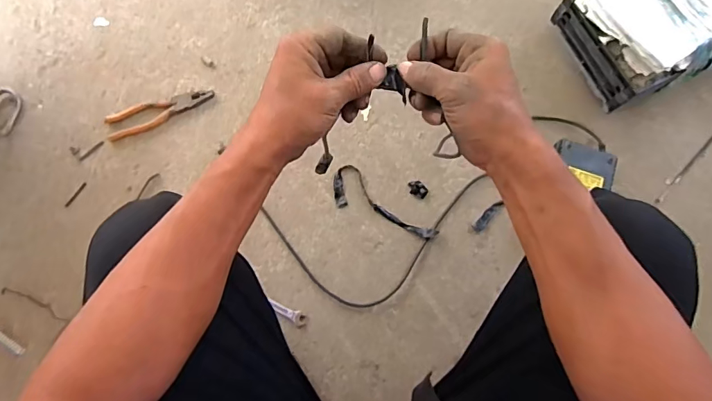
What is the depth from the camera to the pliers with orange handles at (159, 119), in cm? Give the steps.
Edges: (110, 129), (214, 94)
Physical size parallel to the image plane ≈ 19.3 cm
Apparent size = √((214 - 110)² + (129 - 94)²) = 110 px
Focal length ≈ 450 px
Depth = focal length · physical size / apparent size = 450 · 19.3 / 110 = 79.0 cm
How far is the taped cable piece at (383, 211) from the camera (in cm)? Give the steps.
Edges: (338, 169), (429, 241)
Physical size parallel to the image plane ≈ 19.2 cm
Apparent size = √((429 - 338)² + (241 - 169)²) = 116 px
Depth = focal length · physical size / apparent size = 450 · 19.2 / 116 = 74.5 cm
